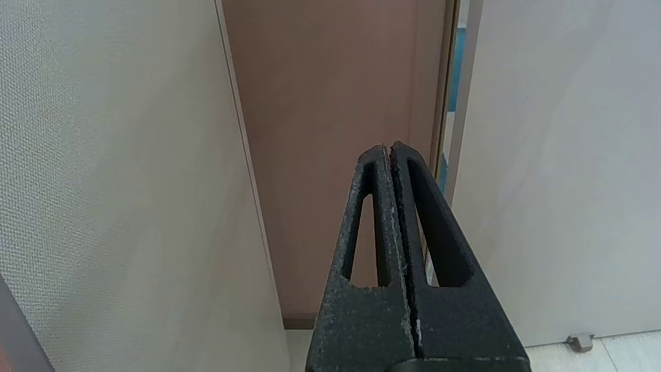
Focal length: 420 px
Question: Depth check: is point (x=35, y=61) in front of point (x=177, y=157) from the camera's point of view? Reply YES or NO.
Answer: YES

Question: What is the distance between the camera and point (x=69, y=326)?
Answer: 0.216 metres

Question: camera to point (x=652, y=238) distance pls
Answer: 0.692 metres

Question: Depth of point (x=286, y=20) from the viewer?
Answer: 0.580 metres

Question: depth from camera for point (x=533, y=196)
Answer: 0.622 metres

Question: the depth at point (x=177, y=37)?
Answer: 0.358 metres

Question: What is the direct line distance between point (x=35, y=61) and point (x=652, y=238)?
Answer: 0.871 metres

